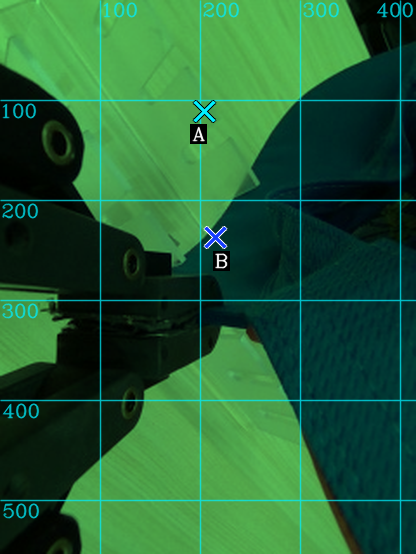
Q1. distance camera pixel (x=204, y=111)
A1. 0.190 m

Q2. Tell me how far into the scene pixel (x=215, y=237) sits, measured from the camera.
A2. 0.196 m

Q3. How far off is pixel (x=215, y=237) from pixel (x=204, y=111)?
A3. 0.064 m

